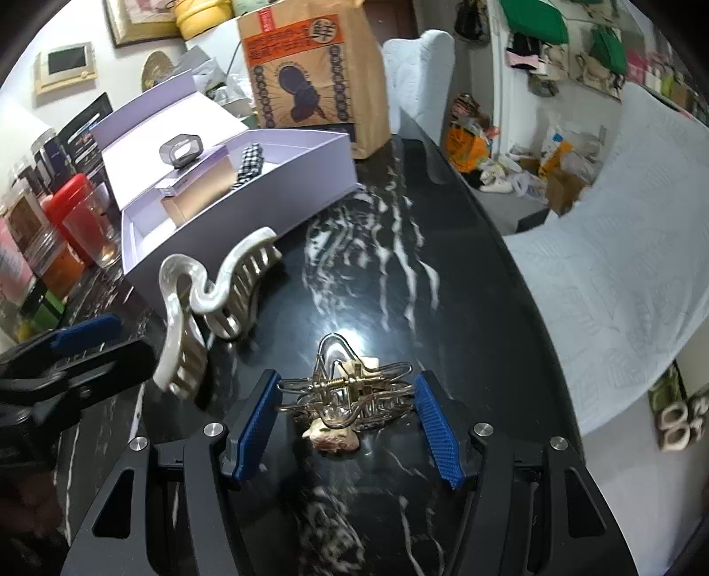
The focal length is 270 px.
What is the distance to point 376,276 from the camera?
177mm

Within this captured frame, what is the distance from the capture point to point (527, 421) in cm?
10.3

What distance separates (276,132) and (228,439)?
0.342 metres

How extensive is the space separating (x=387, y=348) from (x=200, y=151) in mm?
301

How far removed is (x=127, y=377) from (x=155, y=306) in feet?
0.345

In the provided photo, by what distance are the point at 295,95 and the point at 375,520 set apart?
0.395 meters

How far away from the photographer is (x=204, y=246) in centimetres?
17.8

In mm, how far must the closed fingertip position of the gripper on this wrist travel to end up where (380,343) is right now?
28

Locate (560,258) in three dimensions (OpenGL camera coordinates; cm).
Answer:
(46.7, 9.7, -46.6)

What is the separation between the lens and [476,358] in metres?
0.130

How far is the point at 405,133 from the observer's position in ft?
1.181

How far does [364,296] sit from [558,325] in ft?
1.453

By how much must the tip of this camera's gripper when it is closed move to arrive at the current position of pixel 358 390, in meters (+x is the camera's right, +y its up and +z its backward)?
(0.003, 0.000, 0.019)

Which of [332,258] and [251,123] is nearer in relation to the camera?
[332,258]

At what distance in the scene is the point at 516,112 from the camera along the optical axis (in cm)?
125.9

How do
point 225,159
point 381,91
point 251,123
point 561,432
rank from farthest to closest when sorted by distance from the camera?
point 251,123 > point 225,159 > point 381,91 > point 561,432

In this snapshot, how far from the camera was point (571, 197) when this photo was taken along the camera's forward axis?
1.050 metres

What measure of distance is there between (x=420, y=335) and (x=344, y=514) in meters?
0.100

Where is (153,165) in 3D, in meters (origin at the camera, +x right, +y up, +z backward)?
(-0.284, 0.198, -0.284)

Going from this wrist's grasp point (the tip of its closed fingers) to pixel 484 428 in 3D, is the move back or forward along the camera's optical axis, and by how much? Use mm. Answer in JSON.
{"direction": "back", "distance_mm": 56}

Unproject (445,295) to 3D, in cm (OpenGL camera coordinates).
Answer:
(5.9, 0.4, -15.9)

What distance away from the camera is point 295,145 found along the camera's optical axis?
0.927 feet

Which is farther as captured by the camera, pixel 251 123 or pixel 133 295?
pixel 251 123

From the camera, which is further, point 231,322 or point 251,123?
point 251,123

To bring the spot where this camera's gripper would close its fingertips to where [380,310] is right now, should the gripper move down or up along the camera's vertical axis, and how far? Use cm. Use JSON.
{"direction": "up", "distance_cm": 3.2}

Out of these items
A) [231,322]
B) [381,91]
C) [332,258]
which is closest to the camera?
[231,322]

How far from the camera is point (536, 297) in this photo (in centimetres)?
44.4
